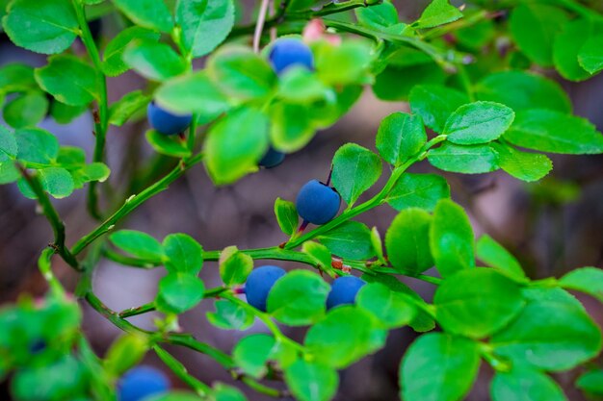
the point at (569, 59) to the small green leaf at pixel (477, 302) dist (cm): 8.4
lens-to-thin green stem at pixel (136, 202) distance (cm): 16.1
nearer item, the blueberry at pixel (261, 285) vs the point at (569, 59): blueberry at pixel (261, 285)
